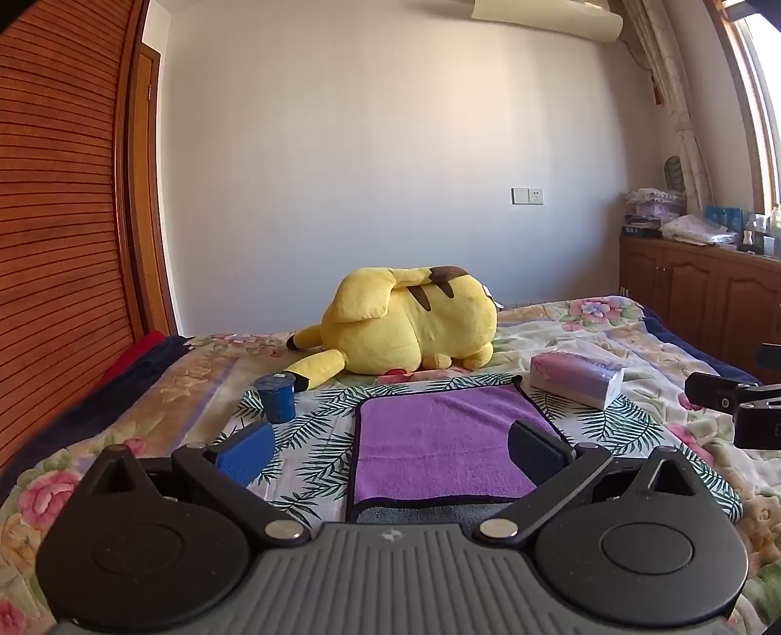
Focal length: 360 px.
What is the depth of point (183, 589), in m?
0.041
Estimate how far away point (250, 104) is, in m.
1.445
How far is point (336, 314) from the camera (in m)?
0.703
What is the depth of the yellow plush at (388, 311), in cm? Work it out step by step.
Actual size: about 21.1 cm
Edges: (383, 268), (395, 368)
Size in the image = sqrt((395 - 383)^2 + (368 - 268)^2) = 101 px
Distance = focal length * actual size / size in the image = 360 * 21.1 / 101 = 75.2 cm
